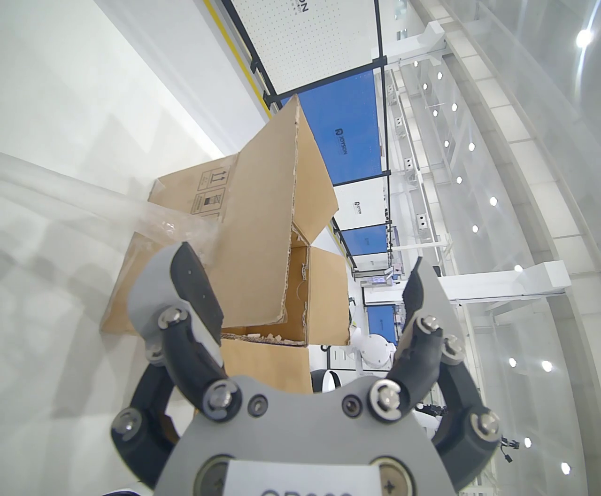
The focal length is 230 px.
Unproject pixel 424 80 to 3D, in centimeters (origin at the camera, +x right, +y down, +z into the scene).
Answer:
(358.3, -507.3, 648.2)

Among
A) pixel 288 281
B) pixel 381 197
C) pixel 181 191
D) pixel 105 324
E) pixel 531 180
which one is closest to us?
pixel 105 324

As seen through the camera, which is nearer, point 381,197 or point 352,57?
point 352,57

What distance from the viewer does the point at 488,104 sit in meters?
4.646

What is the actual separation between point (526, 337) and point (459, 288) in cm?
194.0

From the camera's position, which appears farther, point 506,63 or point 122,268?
point 506,63

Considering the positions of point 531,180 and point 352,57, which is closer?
point 352,57

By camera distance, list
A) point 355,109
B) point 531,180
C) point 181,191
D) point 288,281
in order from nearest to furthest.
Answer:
point 181,191, point 288,281, point 355,109, point 531,180

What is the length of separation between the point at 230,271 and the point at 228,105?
1.860 m

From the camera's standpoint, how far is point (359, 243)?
4.577 metres

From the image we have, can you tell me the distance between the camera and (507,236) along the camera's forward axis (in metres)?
4.872

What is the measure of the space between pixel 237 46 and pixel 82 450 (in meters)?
2.396

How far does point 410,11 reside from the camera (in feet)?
16.952

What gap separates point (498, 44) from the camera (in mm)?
4315

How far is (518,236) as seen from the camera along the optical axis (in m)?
4.623

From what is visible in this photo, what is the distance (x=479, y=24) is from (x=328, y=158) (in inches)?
232.84

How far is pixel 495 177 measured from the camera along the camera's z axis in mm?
4971

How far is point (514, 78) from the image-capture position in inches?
166.02

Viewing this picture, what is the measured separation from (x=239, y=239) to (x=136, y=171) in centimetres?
26.0

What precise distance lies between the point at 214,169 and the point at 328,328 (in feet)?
1.268

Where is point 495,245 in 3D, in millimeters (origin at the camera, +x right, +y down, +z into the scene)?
(4545, -68, 5196)

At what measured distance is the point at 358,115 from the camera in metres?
2.277

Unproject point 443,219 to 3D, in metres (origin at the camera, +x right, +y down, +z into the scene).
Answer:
(3.917, -0.831, 6.310)
